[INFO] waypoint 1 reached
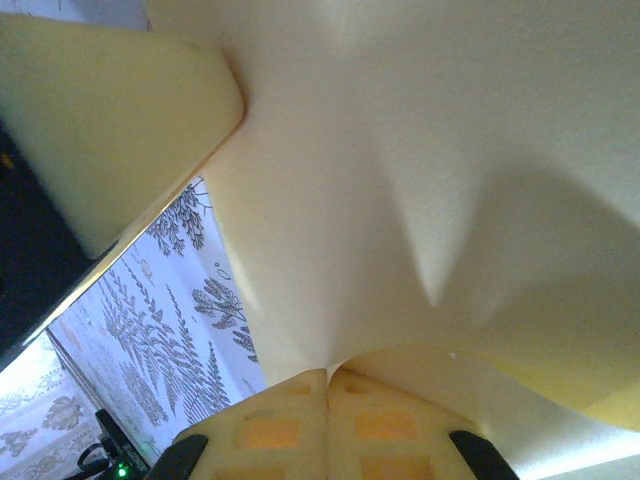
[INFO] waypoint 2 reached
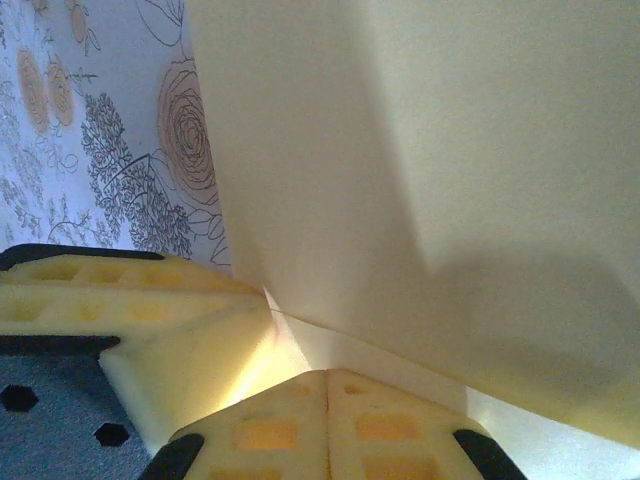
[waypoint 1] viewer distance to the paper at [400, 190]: 2.4 in
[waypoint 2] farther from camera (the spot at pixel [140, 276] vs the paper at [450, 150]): The spot at pixel [140, 276]
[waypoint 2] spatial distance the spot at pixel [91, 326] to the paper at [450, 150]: 2.9 in
